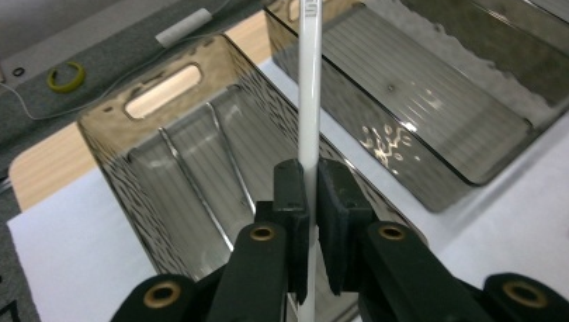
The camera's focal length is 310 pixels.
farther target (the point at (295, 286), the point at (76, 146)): the point at (76, 146)
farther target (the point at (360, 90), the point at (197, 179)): the point at (197, 179)
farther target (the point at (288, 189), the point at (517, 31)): the point at (517, 31)
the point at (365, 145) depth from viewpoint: 304 mm
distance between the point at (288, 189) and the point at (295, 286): 25 mm
